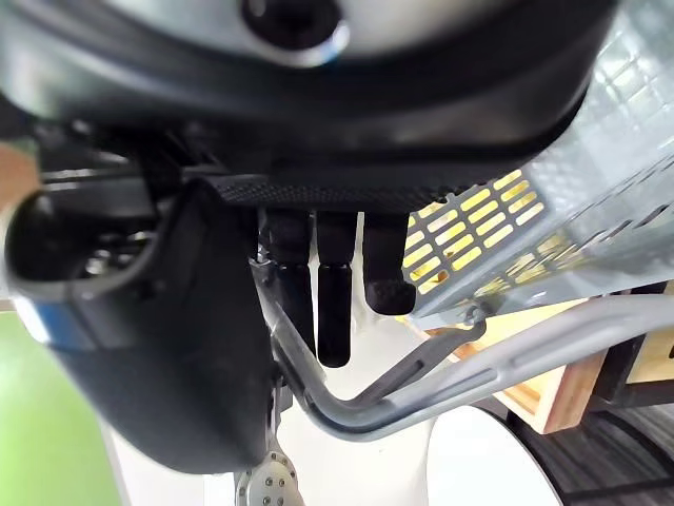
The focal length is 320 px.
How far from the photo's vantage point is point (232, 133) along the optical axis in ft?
0.149

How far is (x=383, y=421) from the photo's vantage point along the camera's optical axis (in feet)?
0.320

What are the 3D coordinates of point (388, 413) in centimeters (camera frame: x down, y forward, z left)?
(4.8, 9.8, -1.4)

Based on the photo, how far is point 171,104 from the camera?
0.133 ft

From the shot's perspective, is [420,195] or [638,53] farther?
[638,53]

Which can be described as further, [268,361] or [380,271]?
[380,271]

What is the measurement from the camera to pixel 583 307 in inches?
3.72

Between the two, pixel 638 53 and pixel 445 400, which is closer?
pixel 445 400

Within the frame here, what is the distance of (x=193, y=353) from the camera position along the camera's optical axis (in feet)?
0.169

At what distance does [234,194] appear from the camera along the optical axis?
2.64 inches

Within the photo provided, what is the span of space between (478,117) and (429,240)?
0.269 metres

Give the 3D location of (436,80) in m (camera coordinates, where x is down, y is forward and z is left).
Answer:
(-0.024, 0.043, -0.013)

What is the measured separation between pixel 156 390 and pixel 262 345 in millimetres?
28

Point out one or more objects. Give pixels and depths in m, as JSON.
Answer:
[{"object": "basket handle", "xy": [369, 415], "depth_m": 0.098}]

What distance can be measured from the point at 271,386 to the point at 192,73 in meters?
0.076

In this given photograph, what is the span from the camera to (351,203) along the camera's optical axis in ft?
0.253

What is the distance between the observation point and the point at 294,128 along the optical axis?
46mm

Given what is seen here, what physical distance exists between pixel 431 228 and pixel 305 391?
0.241m
